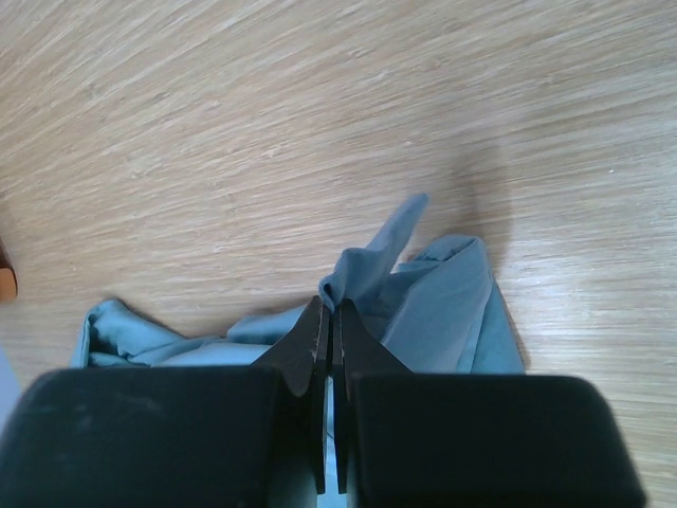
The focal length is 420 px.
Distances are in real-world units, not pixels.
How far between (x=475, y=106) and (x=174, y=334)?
0.350m

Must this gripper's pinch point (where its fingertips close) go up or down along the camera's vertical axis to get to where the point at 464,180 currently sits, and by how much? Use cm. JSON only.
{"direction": "up", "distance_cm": 5.9}

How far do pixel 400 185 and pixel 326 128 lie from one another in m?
0.062

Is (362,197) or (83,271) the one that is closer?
(362,197)

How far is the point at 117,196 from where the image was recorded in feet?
1.302

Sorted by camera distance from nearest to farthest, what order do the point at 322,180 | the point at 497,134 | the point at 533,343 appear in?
1. the point at 497,134
2. the point at 533,343
3. the point at 322,180

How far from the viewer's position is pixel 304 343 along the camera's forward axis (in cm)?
9.5

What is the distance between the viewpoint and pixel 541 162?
21.2cm

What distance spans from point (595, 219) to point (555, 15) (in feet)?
0.325

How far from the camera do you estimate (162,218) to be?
373mm

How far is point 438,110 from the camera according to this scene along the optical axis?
0.751ft

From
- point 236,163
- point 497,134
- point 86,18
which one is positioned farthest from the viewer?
point 86,18

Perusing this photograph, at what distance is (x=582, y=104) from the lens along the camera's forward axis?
19.5 centimetres

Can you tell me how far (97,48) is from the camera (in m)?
0.349

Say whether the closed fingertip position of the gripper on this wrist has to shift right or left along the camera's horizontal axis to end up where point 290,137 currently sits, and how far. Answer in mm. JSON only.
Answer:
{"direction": "left", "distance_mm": 31}

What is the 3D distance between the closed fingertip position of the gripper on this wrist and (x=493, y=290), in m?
0.128

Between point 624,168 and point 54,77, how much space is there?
0.470 meters

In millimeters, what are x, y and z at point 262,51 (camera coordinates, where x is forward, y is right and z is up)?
(272, -51, 134)

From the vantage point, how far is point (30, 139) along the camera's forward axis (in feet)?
1.455

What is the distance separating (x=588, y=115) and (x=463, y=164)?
0.206 ft

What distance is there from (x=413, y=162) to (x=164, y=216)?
0.238 metres

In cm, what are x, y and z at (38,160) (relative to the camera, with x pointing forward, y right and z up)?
(44.8, -33.0, 10.2)

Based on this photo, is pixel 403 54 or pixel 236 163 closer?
pixel 403 54

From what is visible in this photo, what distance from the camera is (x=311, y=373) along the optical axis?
0.253 ft

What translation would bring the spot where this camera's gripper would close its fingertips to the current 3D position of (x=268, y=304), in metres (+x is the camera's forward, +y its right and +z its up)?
(0.190, -0.056, -0.024)

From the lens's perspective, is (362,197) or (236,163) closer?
(362,197)

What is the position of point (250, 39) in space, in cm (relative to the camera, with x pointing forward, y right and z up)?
(27.4, -6.0, 14.2)
